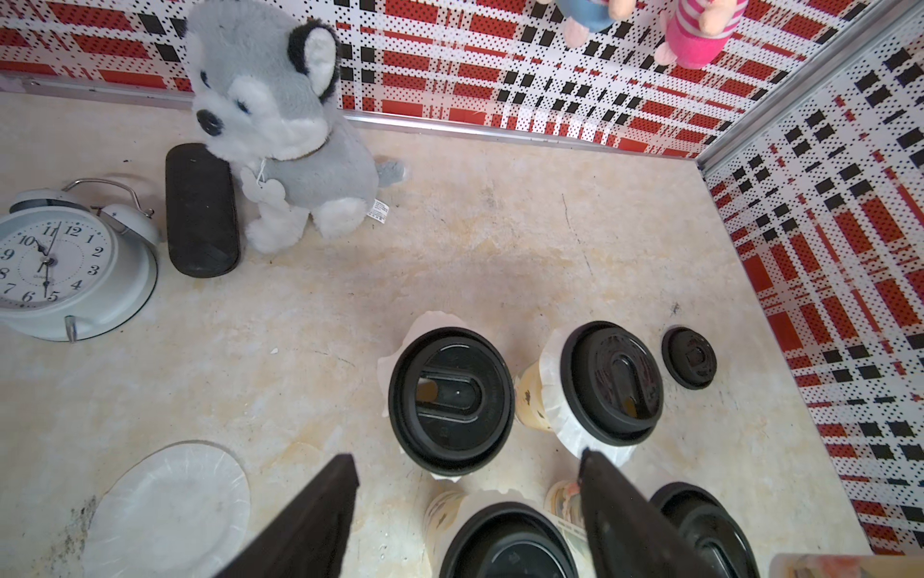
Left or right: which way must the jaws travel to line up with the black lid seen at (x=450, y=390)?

left

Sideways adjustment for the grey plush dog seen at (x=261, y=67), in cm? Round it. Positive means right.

-15

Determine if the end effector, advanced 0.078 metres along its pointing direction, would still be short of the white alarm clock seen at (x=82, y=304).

yes

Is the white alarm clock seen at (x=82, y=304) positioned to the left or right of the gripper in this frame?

left

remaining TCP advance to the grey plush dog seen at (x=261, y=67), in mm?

222

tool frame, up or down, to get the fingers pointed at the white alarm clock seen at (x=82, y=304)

down

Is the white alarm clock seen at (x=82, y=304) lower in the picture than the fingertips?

no

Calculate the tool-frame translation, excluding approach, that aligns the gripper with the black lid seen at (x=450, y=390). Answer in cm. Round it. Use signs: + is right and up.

-1, -7

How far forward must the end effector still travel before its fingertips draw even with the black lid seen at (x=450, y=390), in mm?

99

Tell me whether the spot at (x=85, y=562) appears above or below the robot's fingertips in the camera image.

below

